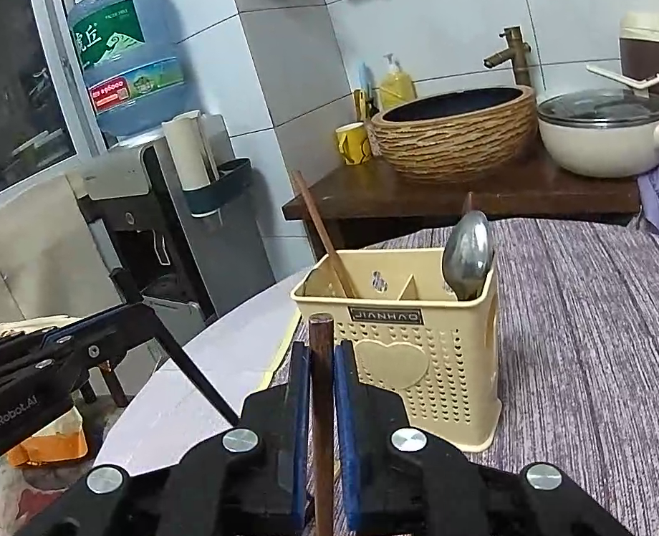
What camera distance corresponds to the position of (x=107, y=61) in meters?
0.871

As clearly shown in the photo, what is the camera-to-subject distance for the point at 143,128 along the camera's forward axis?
99.6cm

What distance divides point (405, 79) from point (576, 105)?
1.855 feet

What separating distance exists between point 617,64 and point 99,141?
1473 millimetres

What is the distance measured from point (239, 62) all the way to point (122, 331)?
96.7 cm

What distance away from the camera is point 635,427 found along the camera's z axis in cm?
28.0

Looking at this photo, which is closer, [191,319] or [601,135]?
[601,135]

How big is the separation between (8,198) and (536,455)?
4.114ft

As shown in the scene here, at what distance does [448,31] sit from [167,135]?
792mm

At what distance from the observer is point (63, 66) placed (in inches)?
40.14

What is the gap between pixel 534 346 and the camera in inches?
16.20

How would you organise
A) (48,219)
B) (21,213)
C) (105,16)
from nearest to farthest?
(105,16) → (21,213) → (48,219)

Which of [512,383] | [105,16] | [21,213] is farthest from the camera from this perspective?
[21,213]

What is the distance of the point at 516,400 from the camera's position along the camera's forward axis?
36.0 cm

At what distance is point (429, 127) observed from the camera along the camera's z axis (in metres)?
0.803

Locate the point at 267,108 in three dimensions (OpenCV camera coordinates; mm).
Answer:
(-150, -386, 1015)

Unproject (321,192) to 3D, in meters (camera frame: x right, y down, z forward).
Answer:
(-0.020, -0.187, 1.081)

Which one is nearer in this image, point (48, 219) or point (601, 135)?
point (601, 135)

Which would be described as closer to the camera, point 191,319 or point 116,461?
point 116,461

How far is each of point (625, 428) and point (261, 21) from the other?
1.090m

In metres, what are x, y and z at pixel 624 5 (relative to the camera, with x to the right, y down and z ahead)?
(0.749, -0.639, 0.772)

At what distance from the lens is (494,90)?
99.3 centimetres

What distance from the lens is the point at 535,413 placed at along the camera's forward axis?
1.110ft
